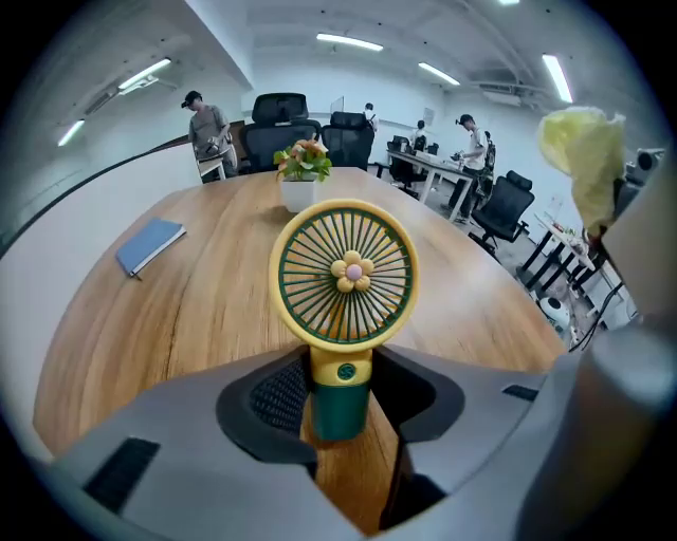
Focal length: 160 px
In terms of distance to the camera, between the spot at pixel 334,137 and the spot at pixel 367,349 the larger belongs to the spot at pixel 334,137.
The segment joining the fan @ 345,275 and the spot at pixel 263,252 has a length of 19.2 centimeters.
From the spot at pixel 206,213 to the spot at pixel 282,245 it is 42.4 centimeters.
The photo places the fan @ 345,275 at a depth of 7.8 centimeters.
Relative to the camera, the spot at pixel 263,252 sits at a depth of 22.9 centimeters.
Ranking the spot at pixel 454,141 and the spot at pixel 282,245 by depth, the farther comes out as the spot at pixel 454,141.
